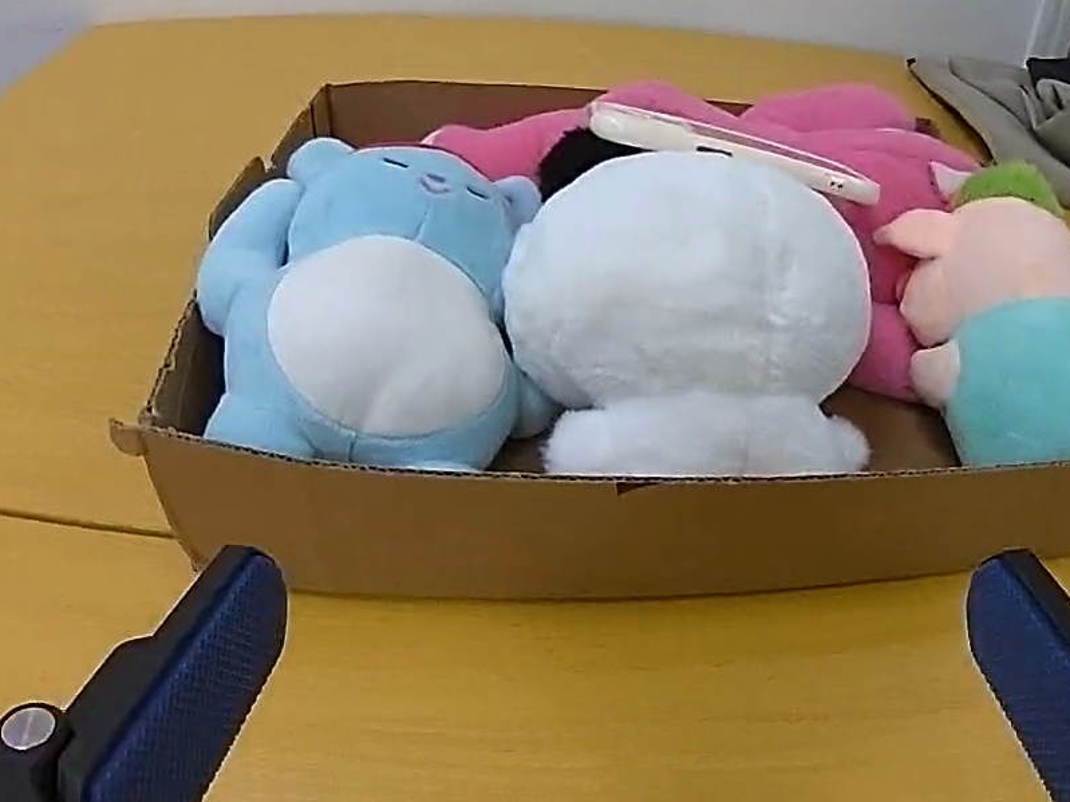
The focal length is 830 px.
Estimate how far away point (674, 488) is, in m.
0.274
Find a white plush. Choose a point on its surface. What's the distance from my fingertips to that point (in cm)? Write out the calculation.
Where the fingertips would meet: pixel (625, 527), depth ≈ 13.1 cm
White plush: pixel (687, 303), depth ≈ 30.3 cm
Forward = object depth - fingertip depth = 30.3 - 13.1 = 17.2 cm
Right of the fingertips ≈ 2.2 cm
Down from the fingertips ≈ -3.8 cm
Total distance = √(forward² + right² + down²) = √(17.2² + 2.2² + (-3.8)²) = 17.8 cm
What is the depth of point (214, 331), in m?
0.320
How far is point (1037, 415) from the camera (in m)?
0.323
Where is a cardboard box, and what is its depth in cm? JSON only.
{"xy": [374, 533], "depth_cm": 27.6}
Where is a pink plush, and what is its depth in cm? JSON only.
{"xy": [857, 127], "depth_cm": 48.3}
